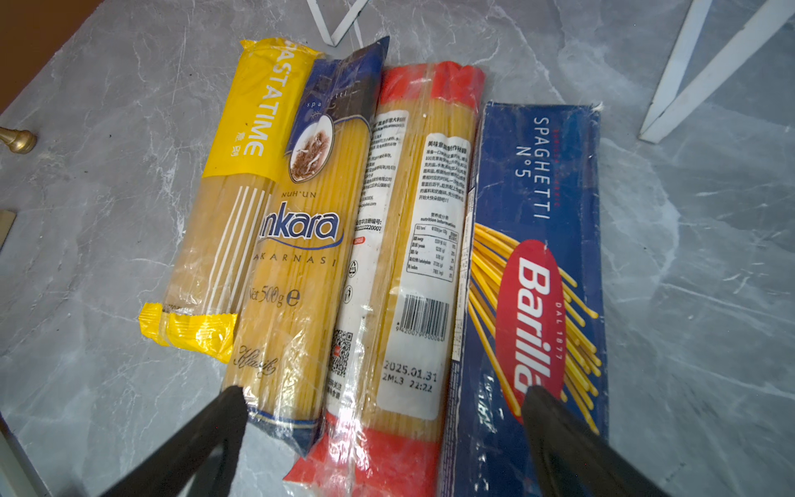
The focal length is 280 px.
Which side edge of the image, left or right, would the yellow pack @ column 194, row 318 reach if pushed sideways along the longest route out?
Right

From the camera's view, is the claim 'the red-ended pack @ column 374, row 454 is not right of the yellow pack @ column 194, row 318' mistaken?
Yes

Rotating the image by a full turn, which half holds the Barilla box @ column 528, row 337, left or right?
Right

